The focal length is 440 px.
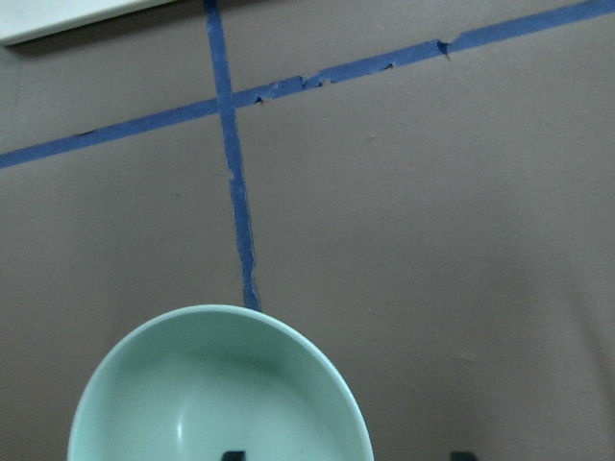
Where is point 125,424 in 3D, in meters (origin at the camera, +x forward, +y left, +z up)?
(0.222, 0.092, -0.098)

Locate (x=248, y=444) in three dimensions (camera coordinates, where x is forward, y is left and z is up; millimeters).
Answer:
(230, 31, -112)

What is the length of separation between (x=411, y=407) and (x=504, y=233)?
0.100 metres

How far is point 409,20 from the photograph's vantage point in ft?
0.826

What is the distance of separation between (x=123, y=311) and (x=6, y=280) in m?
0.088

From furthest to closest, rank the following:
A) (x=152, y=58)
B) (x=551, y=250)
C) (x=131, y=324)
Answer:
1. (x=152, y=58)
2. (x=131, y=324)
3. (x=551, y=250)

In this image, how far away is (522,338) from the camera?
21.8 centimetres

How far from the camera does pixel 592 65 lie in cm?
22.8

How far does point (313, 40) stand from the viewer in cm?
26.2

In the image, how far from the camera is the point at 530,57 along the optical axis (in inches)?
9.27

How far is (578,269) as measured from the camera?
0.217 meters

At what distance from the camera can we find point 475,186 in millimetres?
232

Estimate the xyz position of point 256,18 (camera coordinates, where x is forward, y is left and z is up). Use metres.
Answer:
(0.272, 0.032, 0.129)

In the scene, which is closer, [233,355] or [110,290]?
[233,355]

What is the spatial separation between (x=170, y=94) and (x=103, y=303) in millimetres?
135

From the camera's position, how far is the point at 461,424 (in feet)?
0.718

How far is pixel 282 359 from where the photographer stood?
0.227m

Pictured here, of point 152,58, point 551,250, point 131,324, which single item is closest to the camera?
point 551,250

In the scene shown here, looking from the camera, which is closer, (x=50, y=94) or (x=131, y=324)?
(x=131, y=324)

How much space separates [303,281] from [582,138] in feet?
0.531

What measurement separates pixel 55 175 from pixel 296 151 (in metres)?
0.160

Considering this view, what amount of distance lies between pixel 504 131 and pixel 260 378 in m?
0.182

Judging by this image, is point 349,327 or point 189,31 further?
point 189,31
